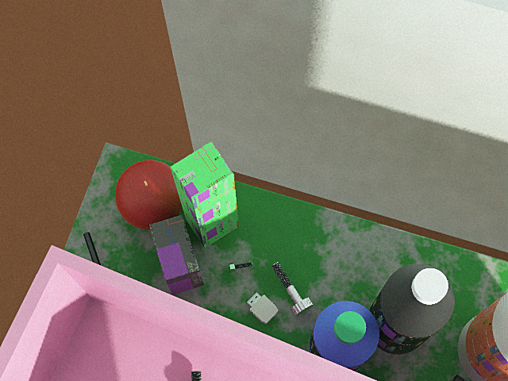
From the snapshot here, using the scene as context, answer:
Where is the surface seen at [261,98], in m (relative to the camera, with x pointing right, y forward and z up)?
(0.011, 1.354, 0.139)

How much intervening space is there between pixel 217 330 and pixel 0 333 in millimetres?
937

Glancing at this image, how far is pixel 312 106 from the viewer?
1.323 m

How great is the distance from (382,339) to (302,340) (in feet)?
0.321

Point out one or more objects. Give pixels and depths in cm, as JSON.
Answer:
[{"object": "box", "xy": [176, 255], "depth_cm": 93.0}]

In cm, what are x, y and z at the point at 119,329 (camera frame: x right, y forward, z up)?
(-14.9, 98.3, -15.4)

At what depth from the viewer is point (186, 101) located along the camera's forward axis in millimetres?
1460

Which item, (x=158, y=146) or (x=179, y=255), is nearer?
(x=179, y=255)

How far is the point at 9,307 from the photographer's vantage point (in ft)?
5.428

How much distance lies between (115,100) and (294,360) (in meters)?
1.076

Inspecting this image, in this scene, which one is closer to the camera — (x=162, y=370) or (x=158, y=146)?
(x=162, y=370)

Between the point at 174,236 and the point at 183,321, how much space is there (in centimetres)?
11.2

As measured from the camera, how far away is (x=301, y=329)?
0.984 m

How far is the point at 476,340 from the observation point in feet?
2.917

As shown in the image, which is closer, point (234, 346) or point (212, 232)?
point (234, 346)

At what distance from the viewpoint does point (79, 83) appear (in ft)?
5.878

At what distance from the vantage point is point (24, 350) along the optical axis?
839 millimetres

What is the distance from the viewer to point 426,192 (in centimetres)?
151.1
